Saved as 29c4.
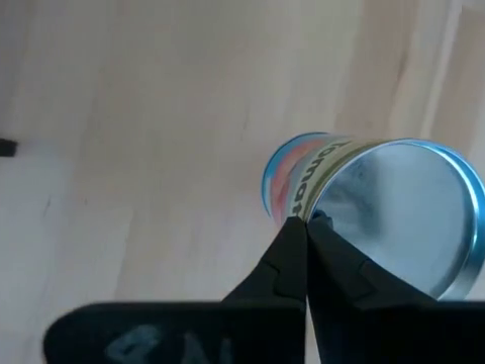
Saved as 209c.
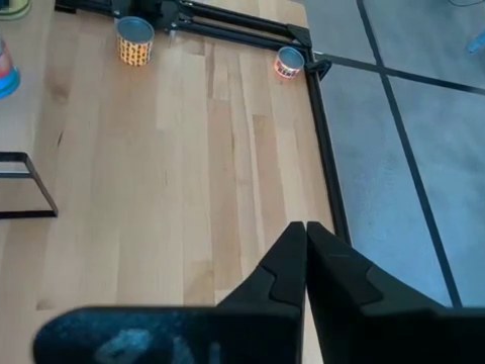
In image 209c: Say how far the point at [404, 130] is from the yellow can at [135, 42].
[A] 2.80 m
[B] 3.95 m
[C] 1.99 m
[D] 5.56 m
[C]

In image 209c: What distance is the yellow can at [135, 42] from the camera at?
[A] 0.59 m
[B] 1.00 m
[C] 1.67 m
[A]

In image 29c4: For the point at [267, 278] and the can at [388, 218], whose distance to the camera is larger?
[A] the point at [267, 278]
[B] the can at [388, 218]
[B]

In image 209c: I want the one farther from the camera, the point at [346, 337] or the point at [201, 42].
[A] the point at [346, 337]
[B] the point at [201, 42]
[B]

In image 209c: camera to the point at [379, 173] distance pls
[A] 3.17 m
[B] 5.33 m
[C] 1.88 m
[C]

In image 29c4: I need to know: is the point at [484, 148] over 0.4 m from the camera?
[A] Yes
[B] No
[B]

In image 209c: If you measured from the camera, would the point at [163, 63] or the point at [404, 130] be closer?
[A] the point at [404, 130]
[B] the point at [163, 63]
[B]

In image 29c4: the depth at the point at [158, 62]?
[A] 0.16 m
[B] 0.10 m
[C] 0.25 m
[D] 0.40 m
[C]

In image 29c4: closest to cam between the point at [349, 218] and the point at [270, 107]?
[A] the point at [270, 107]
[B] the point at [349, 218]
[B]

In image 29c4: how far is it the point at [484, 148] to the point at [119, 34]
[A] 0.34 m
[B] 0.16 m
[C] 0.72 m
[A]

